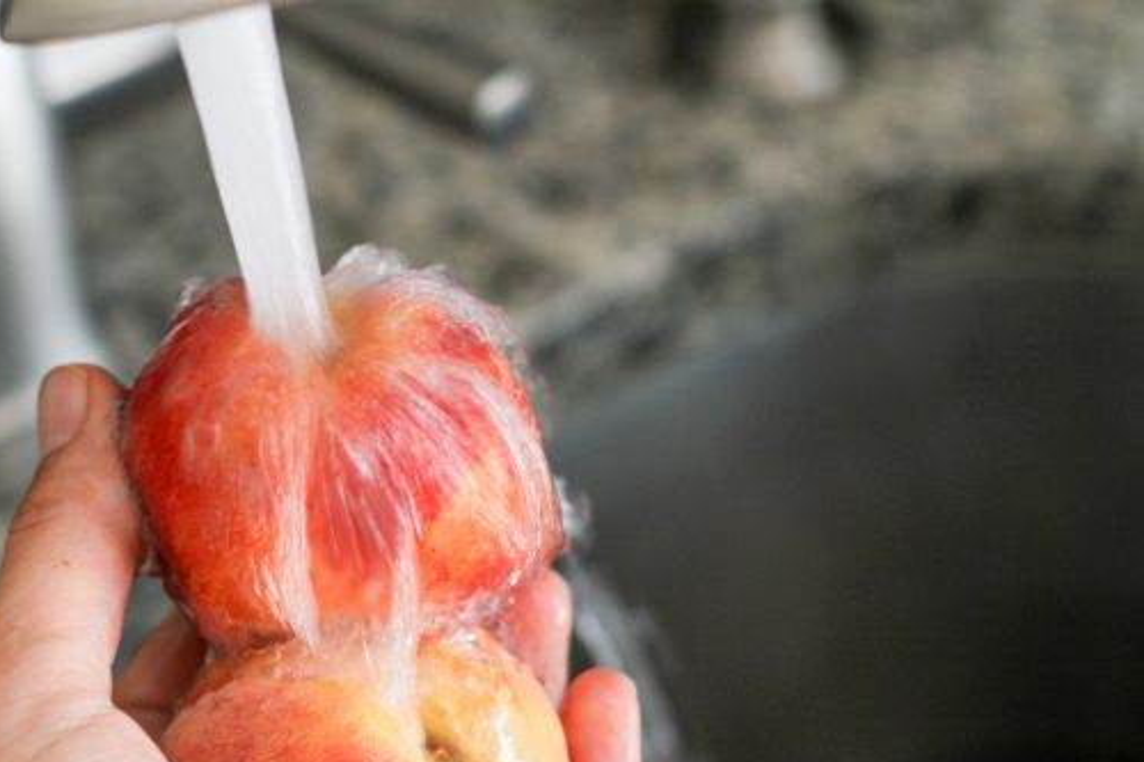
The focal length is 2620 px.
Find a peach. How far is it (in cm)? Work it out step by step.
Position in the image: (339, 461)
Opposite edges: (129, 470), (541, 451)
Size in the image = √((541 − 129)² + (470 − 451)²) = 412 px
Real size ≈ 7.0 cm
Distance from the camera = focal length × real size ÷ size in the image = 2620 × 7.0 ÷ 412 = 44.5 cm
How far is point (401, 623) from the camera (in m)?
0.445
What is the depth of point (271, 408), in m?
0.441
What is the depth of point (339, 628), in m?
0.444
